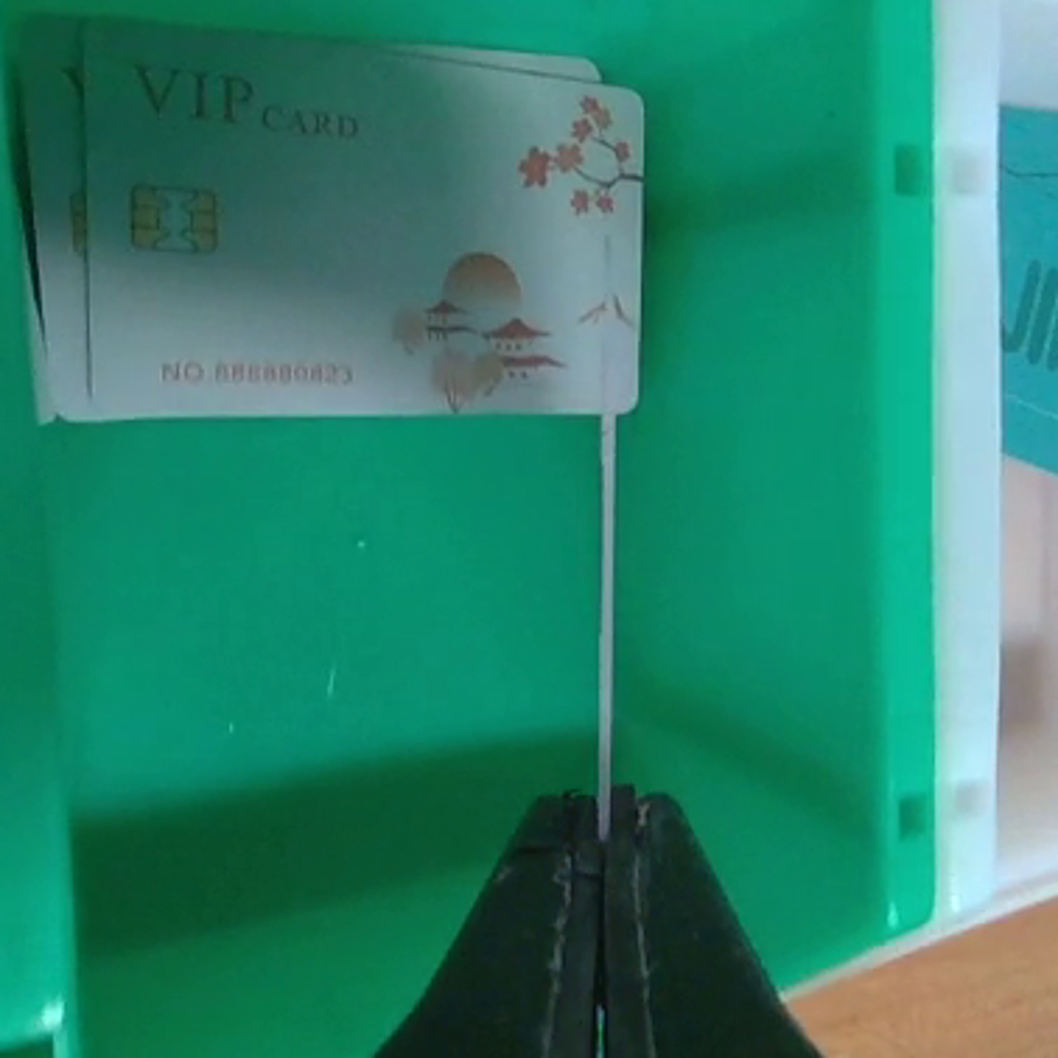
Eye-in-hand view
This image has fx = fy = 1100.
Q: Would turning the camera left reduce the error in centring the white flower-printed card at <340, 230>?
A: yes
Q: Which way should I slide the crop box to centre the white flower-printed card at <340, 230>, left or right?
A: left
